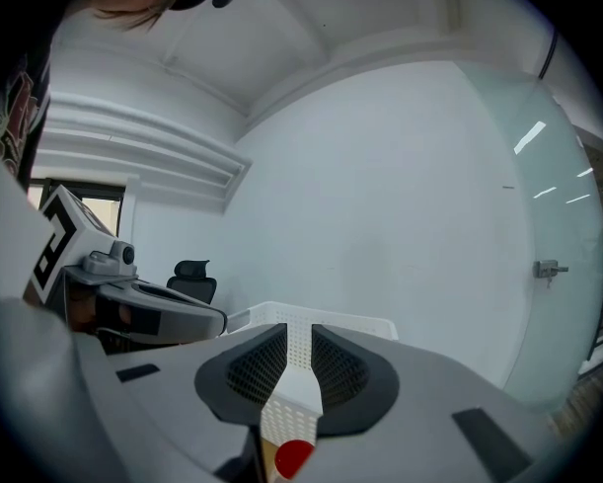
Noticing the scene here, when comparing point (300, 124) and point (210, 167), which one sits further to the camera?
point (210, 167)

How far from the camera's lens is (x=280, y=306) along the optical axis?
42.9 centimetres

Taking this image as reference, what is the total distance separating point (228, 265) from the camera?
1484 millimetres

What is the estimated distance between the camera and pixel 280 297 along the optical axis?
1.077 m

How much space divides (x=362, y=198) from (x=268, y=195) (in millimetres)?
749

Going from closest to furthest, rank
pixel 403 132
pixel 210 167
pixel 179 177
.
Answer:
pixel 403 132
pixel 179 177
pixel 210 167

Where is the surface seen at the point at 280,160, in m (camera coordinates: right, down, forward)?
(-0.172, -0.674, 1.157)

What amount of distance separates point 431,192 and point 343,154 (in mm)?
562

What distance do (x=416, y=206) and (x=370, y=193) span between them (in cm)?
25.9

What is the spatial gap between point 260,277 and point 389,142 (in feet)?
4.348

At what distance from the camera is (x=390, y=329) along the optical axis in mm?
255

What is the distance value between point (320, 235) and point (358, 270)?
0.314 meters

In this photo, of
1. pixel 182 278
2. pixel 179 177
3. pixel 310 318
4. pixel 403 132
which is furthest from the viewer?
pixel 179 177

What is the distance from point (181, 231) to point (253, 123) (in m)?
1.585

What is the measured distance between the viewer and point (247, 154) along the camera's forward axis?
143.2 cm

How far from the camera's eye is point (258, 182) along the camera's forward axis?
50.75 inches

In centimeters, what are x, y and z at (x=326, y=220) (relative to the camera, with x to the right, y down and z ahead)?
(15.3, -12.9, 91.4)

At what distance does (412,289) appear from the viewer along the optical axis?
63.1cm

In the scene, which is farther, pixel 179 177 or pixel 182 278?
pixel 179 177

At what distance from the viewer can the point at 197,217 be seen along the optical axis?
138.1cm

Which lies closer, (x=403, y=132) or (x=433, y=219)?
(x=433, y=219)

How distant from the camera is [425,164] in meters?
0.613

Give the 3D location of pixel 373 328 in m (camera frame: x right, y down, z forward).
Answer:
(0.169, 0.203, 0.298)
